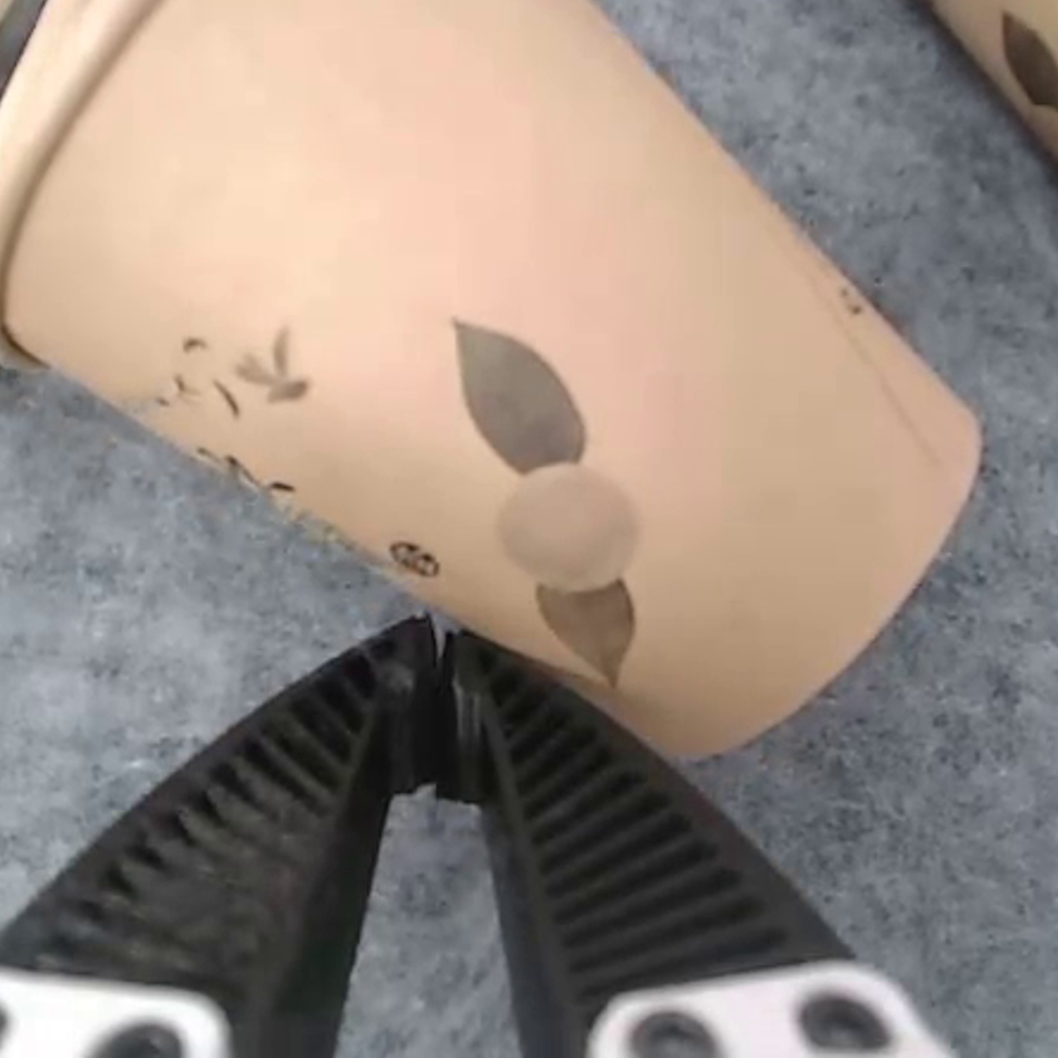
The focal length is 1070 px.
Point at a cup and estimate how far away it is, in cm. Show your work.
Position in the image: (449, 320)
Endpoints: (124, 46), (935, 551)
Size in pixels = √((935 - 124)² + (551 - 46)²) = 955 px
True size ≈ 9.4 cm
Distance = focal length × true size / size in pixels = 1070 × 9.4 / 955 = 10.5 cm
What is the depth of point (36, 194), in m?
0.099
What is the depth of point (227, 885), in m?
0.088
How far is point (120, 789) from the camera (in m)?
0.139
